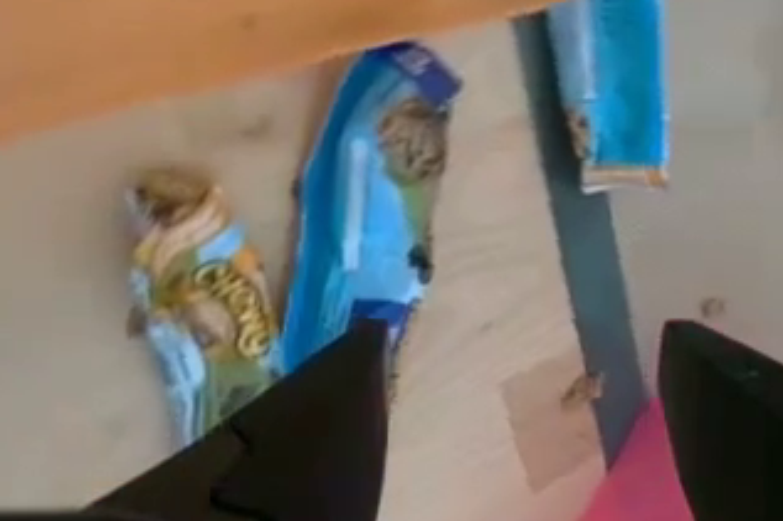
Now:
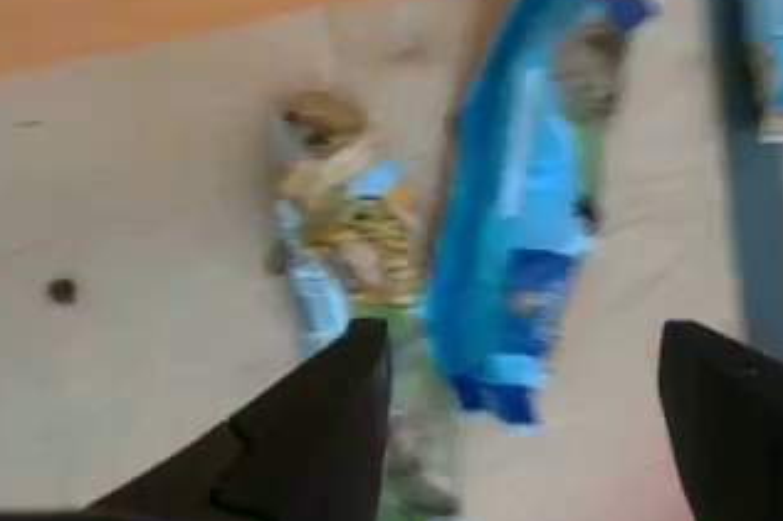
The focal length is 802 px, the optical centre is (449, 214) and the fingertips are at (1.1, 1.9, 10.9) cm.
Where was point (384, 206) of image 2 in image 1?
[231, 266]
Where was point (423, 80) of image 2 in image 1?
[267, 154]
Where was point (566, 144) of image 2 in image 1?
[396, 203]
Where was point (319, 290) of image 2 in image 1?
[175, 346]
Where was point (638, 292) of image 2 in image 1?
[476, 332]
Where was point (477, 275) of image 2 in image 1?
[323, 324]
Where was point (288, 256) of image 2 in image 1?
[143, 318]
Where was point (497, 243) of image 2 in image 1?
[340, 294]
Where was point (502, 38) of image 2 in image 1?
[334, 113]
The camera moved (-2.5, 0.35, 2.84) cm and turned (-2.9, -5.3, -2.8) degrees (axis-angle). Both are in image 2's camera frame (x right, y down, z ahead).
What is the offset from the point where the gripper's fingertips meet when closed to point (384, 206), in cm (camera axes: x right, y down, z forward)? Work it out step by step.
Same point in image 1: (231, 266)
Lens distortion: small
With the camera's turn undone = (231, 266) rotated by (2.9, 5.3, 2.8) degrees = (308, 216)
Shift in x = 308 - 384 = -76 px
Pixels from centre = 308 - 449 = -141 px
Depth = (focal length × move right - pixels from centre × move ahead) / shift = (802 × (-2.5) - (-141) × 2.84) / (-76) = (-2005 - (-400.44)) / (-76) = -1604.56 / (-76) = 21.1 cm
Right of the camera = (x - centre x) × depth / focal length = (384 - 449) × 21.1 / 802 = -1.7 cm
Down from the camera = (y - centre y) × depth / focal length = (206 - 214) × 21.1 / 802 = -0.2 cm
Offset = (right, down, depth) - fingertips = (-1.7, -0.2, 21.1) - (1.1, 1.9, 10.9) = (-2.8, -2.1, 10.2) cm
Would closing now pinch that exact spot? no
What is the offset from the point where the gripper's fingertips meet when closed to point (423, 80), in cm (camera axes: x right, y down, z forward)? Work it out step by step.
Same point in image 1: (267, 154)
Lens distortion: small
With the camera's turn undone = (267, 154) rotated by (2.9, 5.3, 2.8) degrees = (347, 107)
Shift in x = 347 - 423 = -76 px
Pixels from centre = 347 - 449 = -102 px
Depth = (focal length × move right - pixels from centre × move ahead) / shift = (802 × (-2.5) - (-102) × 2.84) / (-76) = (-2005 - (-289.68)) / (-76) = -1715.32 / (-76) = 22.6 cm
Right of the camera = (x - centre x) × depth / focal length = (423 - 449) × 22.6 / 802 = -0.7 cm
Down from the camera = (y - centre y) × depth / focal length = (80 - 214) × 22.6 / 802 = -3.8 cm
Offset = (right, down, depth) - fingertips = (-0.7, -3.8, 22.6) - (1.1, 1.9, 10.9) = (-1.8, -5.7, 11.7) cm
Would closing now pinch that exact spot? no
